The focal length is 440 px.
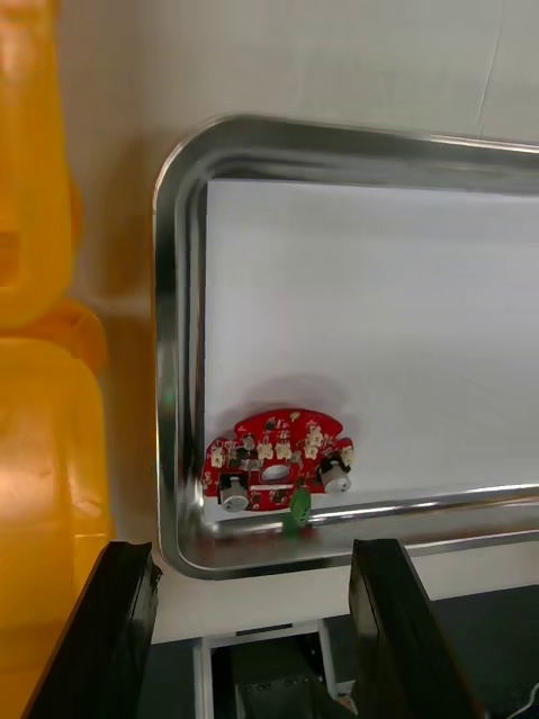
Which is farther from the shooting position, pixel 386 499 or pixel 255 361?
pixel 386 499

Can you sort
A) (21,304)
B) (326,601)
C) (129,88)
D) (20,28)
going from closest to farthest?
(20,28), (21,304), (129,88), (326,601)

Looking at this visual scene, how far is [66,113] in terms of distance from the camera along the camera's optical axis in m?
0.177

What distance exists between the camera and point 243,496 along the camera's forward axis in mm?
258

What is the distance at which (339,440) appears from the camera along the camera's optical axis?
0.270 metres

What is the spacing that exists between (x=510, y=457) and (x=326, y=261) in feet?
0.710

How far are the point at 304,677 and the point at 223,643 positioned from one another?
0.415ft

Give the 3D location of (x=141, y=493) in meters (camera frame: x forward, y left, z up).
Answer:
(0.270, 0.079, -0.082)

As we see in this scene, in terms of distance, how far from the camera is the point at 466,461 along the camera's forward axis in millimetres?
321

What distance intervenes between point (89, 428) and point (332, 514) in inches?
7.81

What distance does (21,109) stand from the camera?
12.0cm

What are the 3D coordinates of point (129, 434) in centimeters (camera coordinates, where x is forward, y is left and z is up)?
(25.0, 7.9, -4.3)

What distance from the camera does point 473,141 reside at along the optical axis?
189mm

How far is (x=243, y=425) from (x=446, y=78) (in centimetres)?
19.9

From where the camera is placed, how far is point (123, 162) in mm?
190

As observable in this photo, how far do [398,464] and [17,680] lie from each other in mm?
309

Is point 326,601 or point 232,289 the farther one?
point 326,601

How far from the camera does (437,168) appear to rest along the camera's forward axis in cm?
19.3

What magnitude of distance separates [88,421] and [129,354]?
0.222 feet

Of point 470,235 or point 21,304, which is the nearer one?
point 21,304

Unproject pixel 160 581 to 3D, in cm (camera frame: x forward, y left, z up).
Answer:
(31.0, 7.7, -15.5)

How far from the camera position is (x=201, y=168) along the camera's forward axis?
0.568 feet

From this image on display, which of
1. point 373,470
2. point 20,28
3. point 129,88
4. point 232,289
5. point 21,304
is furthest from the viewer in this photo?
point 373,470
